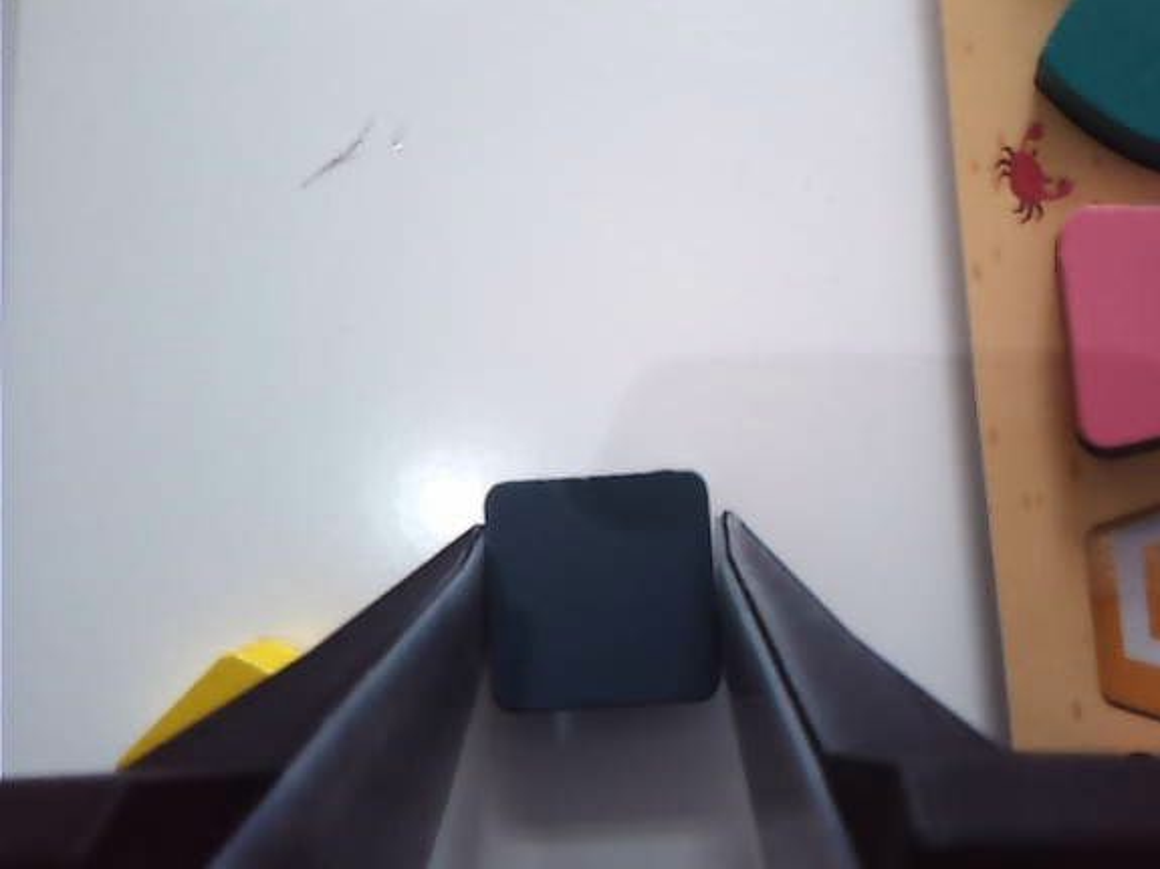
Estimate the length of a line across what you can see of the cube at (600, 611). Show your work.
True size ≈ 2.9 cm
Edges: (592, 476), (607, 705)
Size in the image = √((607 - 592)² + (705 - 476)²) = 229 px
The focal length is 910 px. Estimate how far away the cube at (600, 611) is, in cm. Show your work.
Depth = focal length × true size / size in the image = 910 × 2.9 / 229 = 11.5 cm
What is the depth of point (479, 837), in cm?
12.9
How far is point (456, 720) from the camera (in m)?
0.107
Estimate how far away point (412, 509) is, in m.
0.133
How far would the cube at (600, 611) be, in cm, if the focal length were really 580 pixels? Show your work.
Depth = focal length × true size / size in the image = 580 × 2.9 / 229 = 7.3 cm
